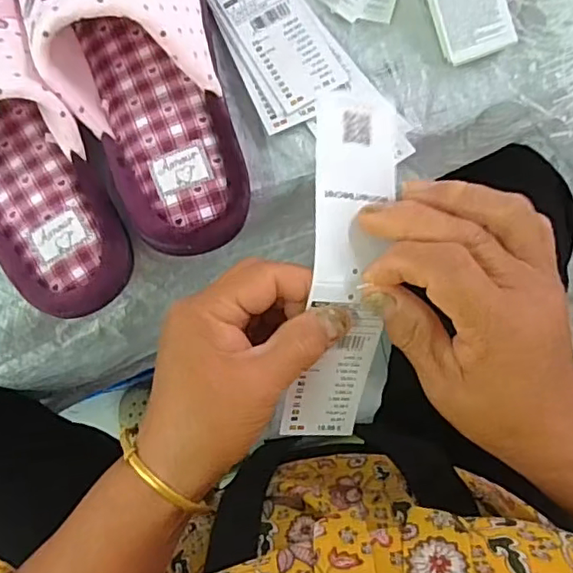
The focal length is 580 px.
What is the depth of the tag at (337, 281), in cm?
30.4
